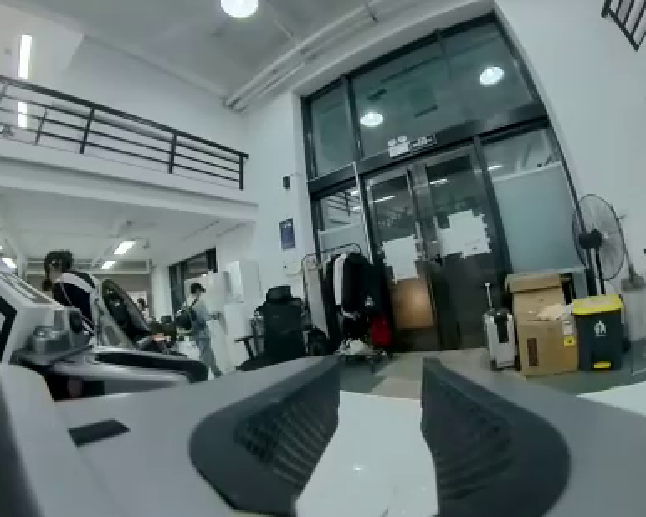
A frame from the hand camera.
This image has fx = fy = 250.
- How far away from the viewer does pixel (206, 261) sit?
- Estimated at 587.8 cm.
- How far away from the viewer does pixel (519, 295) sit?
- Estimated at 187.2 cm.
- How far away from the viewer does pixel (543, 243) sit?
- Estimated at 205.5 cm.
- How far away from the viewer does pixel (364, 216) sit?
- Estimated at 337.4 cm.
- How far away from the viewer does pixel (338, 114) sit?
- Estimated at 381.5 cm.
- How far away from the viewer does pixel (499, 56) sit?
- Estimated at 223.1 cm.
